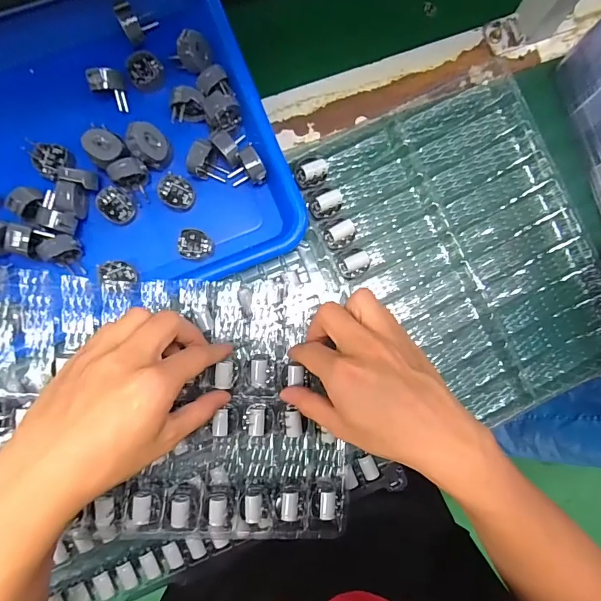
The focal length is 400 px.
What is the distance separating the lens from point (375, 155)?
370 mm

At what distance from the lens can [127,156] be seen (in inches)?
13.61

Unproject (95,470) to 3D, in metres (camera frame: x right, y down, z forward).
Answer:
(-0.111, 0.093, 0.218)

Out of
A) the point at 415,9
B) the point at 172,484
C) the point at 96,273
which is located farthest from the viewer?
the point at 415,9

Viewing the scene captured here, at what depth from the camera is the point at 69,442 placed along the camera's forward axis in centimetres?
22.0

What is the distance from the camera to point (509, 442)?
69.1 centimetres

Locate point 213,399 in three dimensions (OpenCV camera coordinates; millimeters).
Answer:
(-63, 73, 290)

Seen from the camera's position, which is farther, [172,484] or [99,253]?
[99,253]

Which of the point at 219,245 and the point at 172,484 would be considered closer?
the point at 172,484

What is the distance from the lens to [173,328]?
0.910 feet

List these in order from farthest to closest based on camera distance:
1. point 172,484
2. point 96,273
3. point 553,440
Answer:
point 553,440
point 96,273
point 172,484

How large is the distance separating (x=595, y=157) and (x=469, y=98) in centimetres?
12.8

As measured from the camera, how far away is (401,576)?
0.35m

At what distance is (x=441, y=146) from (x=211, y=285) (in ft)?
0.79

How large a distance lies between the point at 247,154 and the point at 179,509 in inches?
11.19

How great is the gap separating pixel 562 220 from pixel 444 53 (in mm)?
190

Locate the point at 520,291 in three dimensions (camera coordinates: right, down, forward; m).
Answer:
(0.205, -0.008, 0.353)

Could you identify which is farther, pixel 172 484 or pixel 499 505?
pixel 172 484

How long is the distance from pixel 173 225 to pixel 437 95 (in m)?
0.26

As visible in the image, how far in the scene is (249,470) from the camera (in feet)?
1.05

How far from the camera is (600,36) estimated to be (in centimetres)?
32.5

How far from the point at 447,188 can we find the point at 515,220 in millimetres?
70

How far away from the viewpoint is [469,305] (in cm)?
35.3
